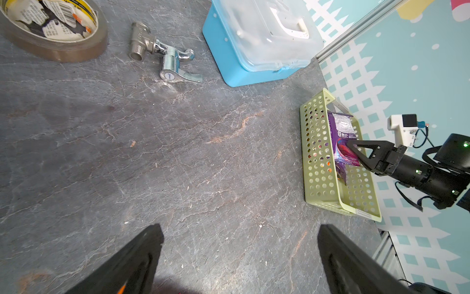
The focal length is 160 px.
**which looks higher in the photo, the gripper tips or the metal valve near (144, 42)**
the metal valve near (144, 42)

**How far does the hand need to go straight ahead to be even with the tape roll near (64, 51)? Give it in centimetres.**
15 centimetres

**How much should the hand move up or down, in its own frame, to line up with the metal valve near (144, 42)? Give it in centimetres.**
up 10 centimetres

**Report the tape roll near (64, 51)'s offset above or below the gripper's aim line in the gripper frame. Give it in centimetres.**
up 9 centimetres

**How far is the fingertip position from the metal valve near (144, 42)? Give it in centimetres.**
28 centimetres

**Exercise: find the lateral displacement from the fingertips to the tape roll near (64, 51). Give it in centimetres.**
left 20 centimetres

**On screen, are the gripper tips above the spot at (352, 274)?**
yes

